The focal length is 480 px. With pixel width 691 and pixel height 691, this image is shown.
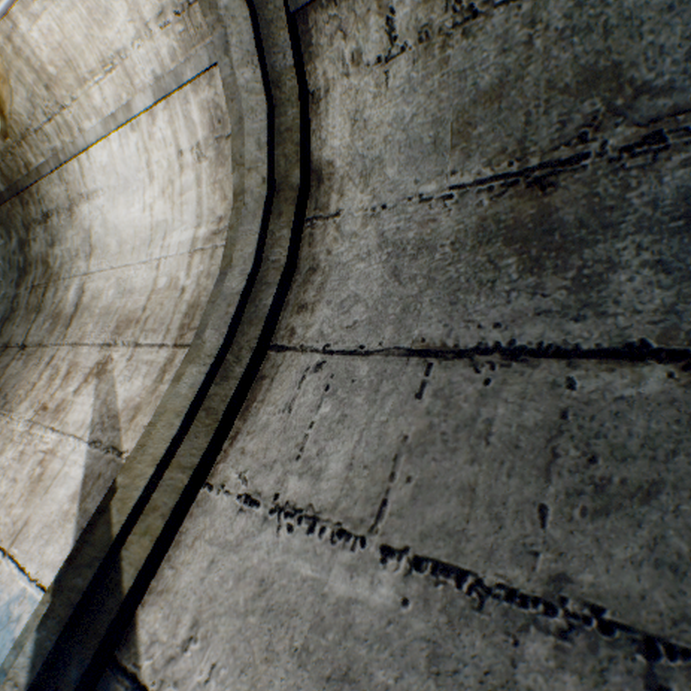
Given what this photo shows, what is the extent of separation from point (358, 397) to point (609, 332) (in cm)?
40

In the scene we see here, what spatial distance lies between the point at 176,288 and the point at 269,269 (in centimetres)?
47

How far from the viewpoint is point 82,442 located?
4.31ft

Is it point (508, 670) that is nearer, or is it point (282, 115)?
point (508, 670)

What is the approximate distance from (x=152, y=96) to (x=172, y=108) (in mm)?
80

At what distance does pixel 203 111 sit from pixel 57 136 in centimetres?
96

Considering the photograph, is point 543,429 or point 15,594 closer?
point 543,429

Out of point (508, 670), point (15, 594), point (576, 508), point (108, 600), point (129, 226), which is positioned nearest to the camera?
point (508, 670)

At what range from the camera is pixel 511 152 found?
89cm

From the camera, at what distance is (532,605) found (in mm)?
545

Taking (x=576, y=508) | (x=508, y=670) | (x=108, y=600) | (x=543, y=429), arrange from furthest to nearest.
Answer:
(x=108, y=600), (x=543, y=429), (x=576, y=508), (x=508, y=670)

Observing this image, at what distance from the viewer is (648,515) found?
0.55 metres

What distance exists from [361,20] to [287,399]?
82cm

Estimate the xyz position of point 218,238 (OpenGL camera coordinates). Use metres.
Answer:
(-0.38, 0.31, -1.40)

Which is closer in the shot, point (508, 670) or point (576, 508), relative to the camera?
point (508, 670)

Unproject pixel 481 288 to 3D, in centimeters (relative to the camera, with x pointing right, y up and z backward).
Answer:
(23, 9, -84)

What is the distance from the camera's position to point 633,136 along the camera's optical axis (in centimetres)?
77

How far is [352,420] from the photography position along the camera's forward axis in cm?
84

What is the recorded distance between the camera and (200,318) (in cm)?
132

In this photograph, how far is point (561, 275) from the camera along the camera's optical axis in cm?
76

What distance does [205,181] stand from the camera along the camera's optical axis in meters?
1.47

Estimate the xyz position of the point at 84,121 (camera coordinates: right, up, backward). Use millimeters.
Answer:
(-1005, 852, -1803)

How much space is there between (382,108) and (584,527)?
899mm
